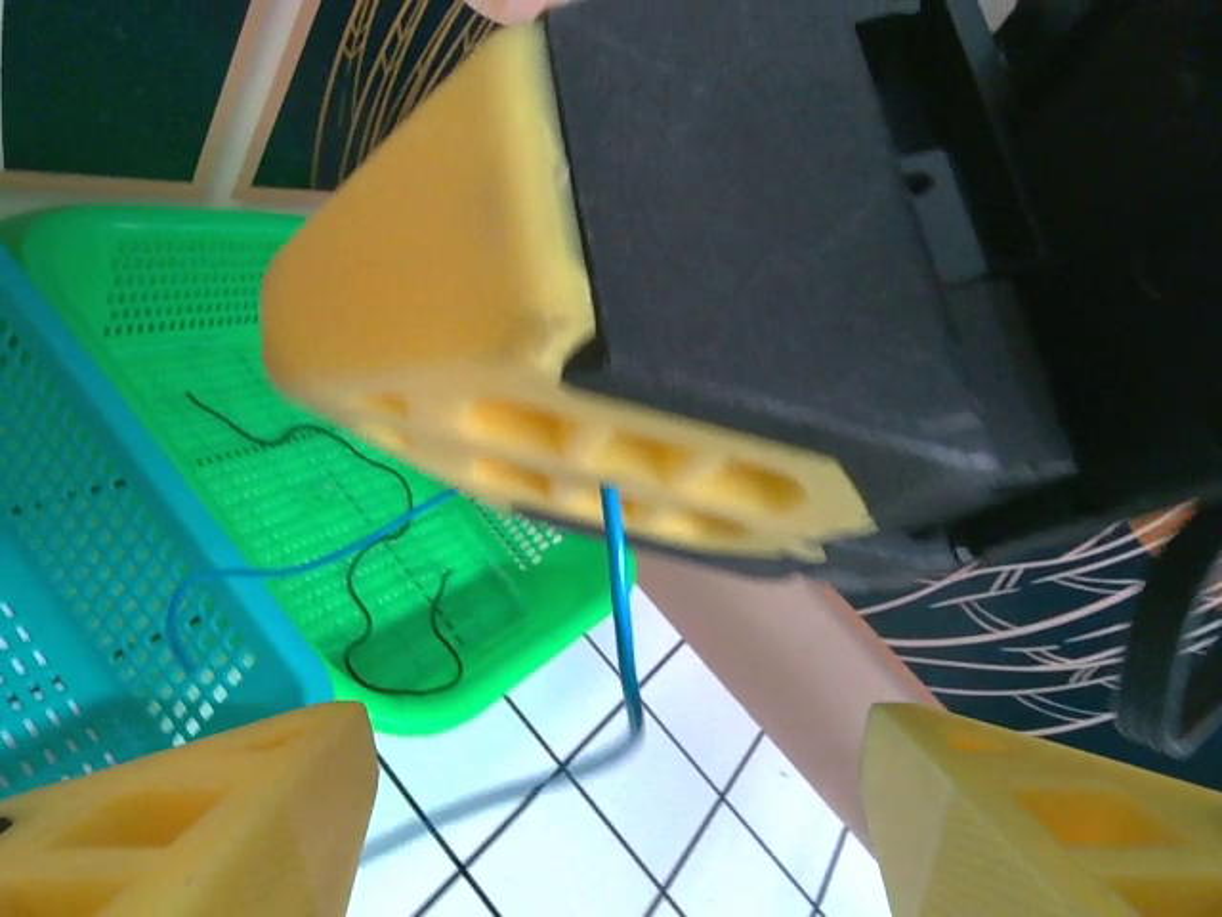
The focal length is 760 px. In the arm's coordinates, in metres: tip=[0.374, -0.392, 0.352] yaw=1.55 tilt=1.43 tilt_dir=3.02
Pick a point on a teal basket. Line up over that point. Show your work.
Teal basket: at (104, 526)
Going straight down, the gripper lands at: (618, 737)
Error right in the picture ≈ -0.114 m
Error up in the picture ≈ 0.213 m
Picture right, in the arm's axes = (cos(yaw), sin(yaw)) = (cos(1.55), sin(1.55)) = (0.021, 1.000)
Picture up, in the arm's axes = (-sin(yaw), cos(yaw)) = (-1.000, 0.021)
Move = error right · picture right + error up · picture up = -0.114 · (0.021, 1.000) + 0.213 · (-1.000, 0.021) = (-0.215, -0.110) m
New position = tip + move = (0.374, -0.392) + (-0.215, -0.110) = (0.159, -0.502) m
Distance to move = √((-0.215)² + (-0.110)²) = 0.242 m
Lined up before moving (within 0.02 m)? 0.242 ≥ 0.02, so no
